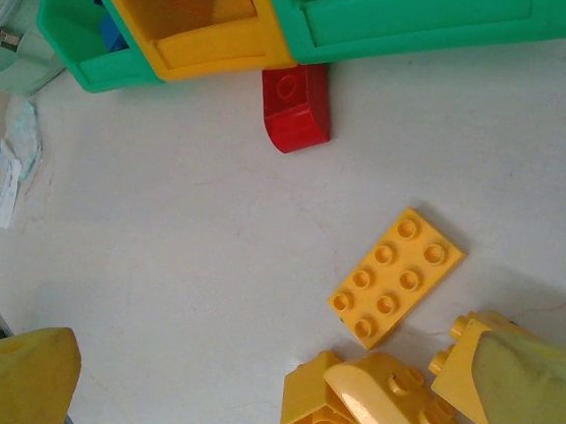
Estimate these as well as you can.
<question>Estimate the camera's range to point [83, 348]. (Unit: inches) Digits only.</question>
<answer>14.5</answer>
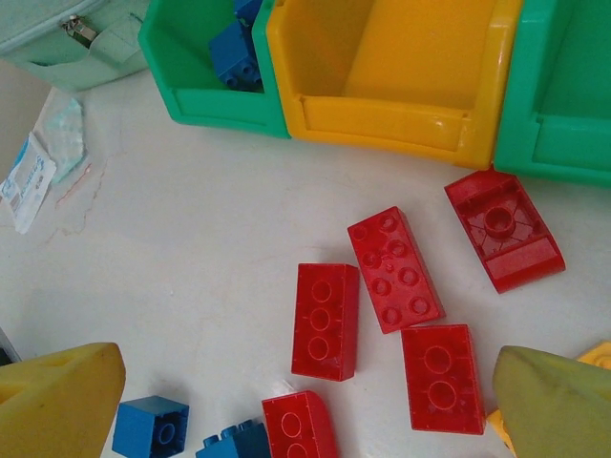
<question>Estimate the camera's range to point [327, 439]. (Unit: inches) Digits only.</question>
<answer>8.2</answer>
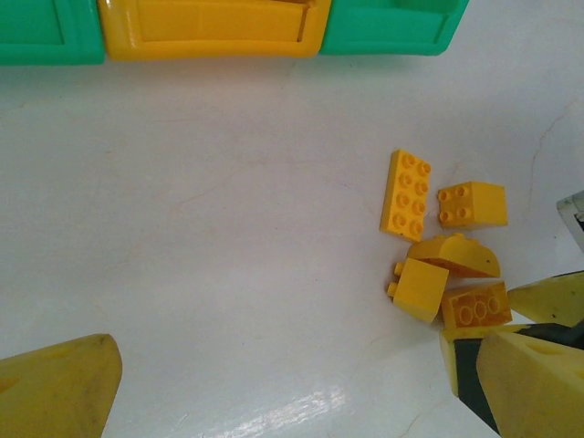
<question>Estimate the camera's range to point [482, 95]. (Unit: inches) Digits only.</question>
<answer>13.4</answer>
